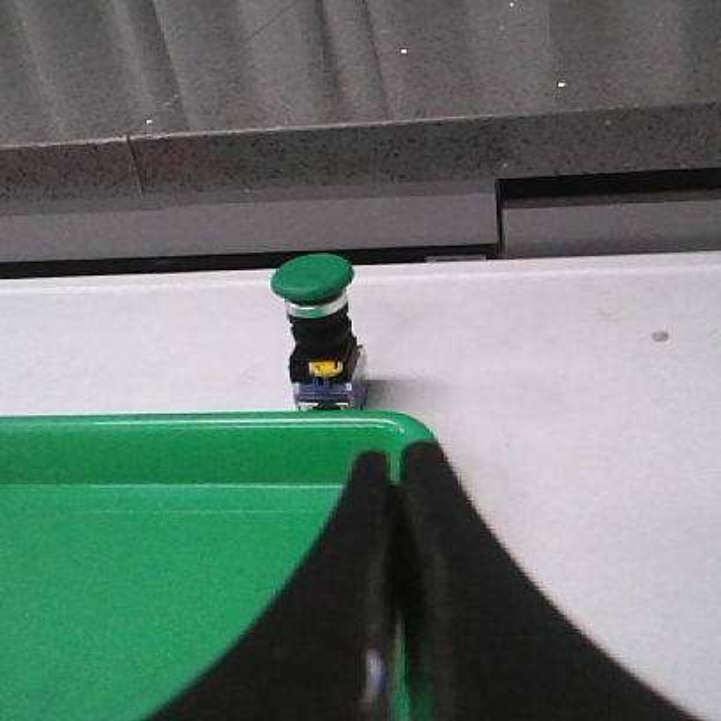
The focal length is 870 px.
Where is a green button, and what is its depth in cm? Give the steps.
Pixel: (315, 278)
Edge pixels: (273, 278), (352, 278)
Apparent size = 352 − 273 = 79 px
Actual size ≈ 3.7 cm
Distance = focal length × actual size / apparent size = 870 × 3.7 / 79 = 40.7 cm
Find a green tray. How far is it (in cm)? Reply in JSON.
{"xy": [32, 566], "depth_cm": 36.2}
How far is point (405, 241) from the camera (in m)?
0.57
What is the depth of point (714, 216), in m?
0.53
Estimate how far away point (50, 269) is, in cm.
61.4
